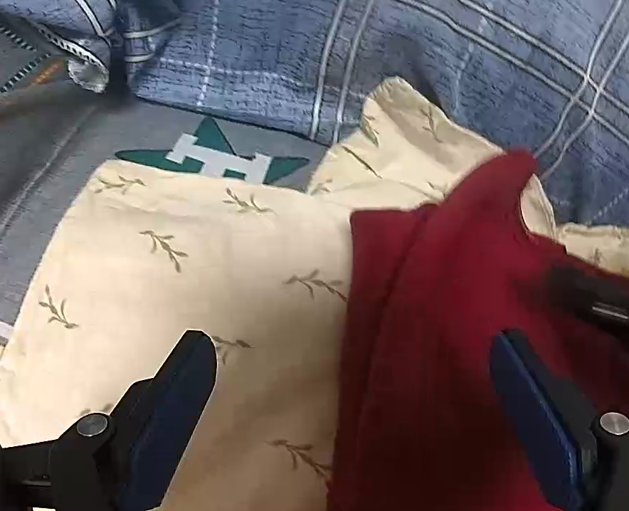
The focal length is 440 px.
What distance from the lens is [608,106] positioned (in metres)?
0.206

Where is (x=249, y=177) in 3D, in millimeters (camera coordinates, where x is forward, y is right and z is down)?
(232, -35, -41)

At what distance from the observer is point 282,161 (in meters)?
0.247

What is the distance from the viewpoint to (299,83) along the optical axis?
0.245 m

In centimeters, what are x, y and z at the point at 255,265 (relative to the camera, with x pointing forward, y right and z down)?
(18.5, -2.5, 0.4)

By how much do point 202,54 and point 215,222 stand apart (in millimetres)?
115

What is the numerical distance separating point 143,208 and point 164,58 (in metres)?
0.105

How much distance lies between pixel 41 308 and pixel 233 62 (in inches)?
6.71

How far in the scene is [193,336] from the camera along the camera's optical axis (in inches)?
4.14

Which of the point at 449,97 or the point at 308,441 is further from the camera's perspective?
the point at 449,97

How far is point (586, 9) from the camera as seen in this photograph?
0.179 m

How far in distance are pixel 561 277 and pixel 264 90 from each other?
0.628 ft

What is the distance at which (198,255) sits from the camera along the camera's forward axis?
0.595ft

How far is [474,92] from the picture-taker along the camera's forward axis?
0.716ft

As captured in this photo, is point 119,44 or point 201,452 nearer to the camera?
point 201,452

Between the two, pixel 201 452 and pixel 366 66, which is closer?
pixel 201 452

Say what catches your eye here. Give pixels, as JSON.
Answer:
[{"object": "dark red garment", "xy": [418, 409]}]

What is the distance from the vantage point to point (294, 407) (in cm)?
15.5
